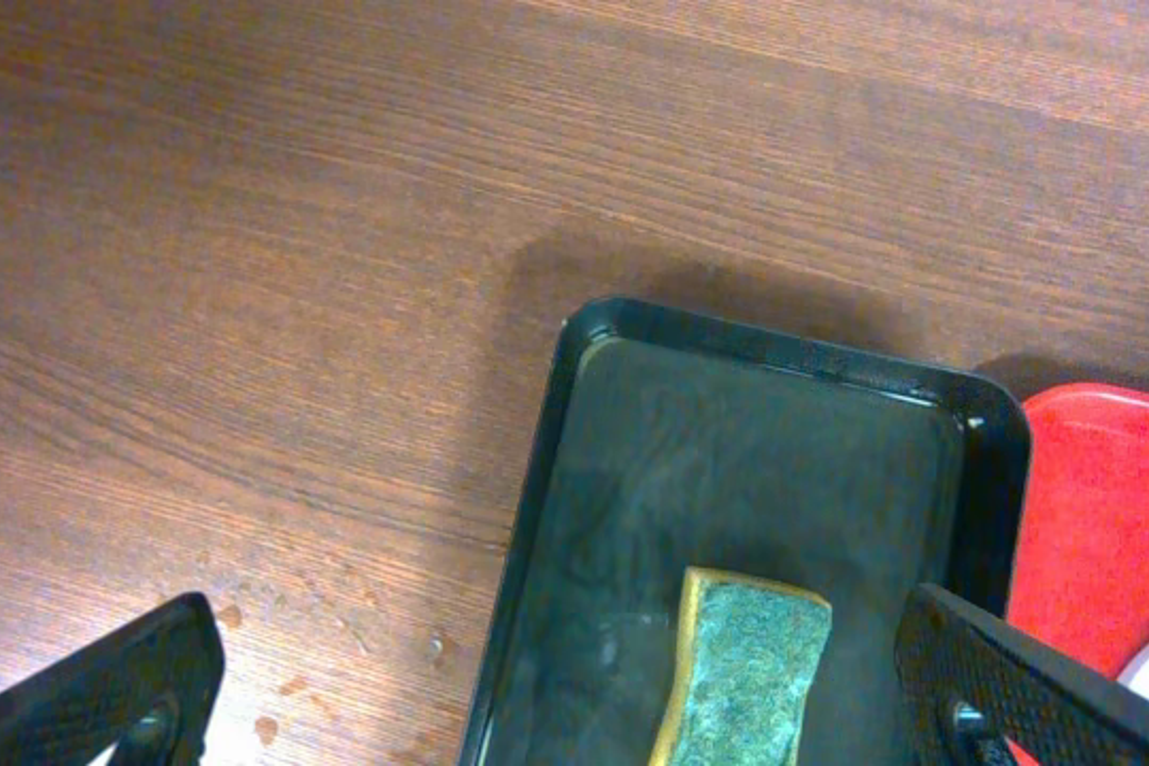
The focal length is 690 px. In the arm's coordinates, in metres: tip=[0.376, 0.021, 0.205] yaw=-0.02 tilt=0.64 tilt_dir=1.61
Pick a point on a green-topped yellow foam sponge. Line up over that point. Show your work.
Green-topped yellow foam sponge: pixel (754, 620)
Where the gripper would land: (582, 549)
Offset right in the image ~ 0.068 m
Offset up in the image ~ -0.025 m
Image right, in the arm's axes = (cos(yaw), sin(yaw)) = (cos(-0.02), sin(-0.02)) = (1.000, -0.020)
Image up, in the arm's axes = (-sin(yaw), cos(yaw)) = (0.020, 1.000)
Move = offset right * image right + offset up * image up = 0.068 * (1.000, -0.020) + (-0.025) * (0.020, 1.000) = (0.068, -0.026) m
New position = tip + move = (0.376, 0.021) + (0.068, -0.026) = (0.444, -0.005) m
Distance to move = sqrt(0.068**2 + (-0.026)**2) = 0.073 m
Lined up before moving (within 0.02 m)? 0.073 >= 0.02, so no
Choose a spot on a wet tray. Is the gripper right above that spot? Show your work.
Wet tray: pixel (786, 458)
Where the gripper would land: (582, 549)
Offset right in the image ~ 0.090 m
Offset up in the image ~ 0.040 m
Image right, in the arm's axes = (cos(yaw), sin(yaw)) = (cos(-0.02), sin(-0.02)) = (1.000, -0.020)
Image up, in the arm's axes = (-sin(yaw), cos(yaw)) = (0.020, 1.000)
Move = offset right * image right + offset up * image up = 0.090 * (1.000, -0.020) + 0.040 * (0.020, 1.000) = (0.091, 0.038) m
New position = tip + move = (0.376, 0.021) + (0.091, 0.038) = (0.467, 0.059) m
Distance to move = sqrt(0.091**2 + 0.038**2) = 0.099 m
Lined up (within 0.02 m)? 0.099 >= 0.02, so no
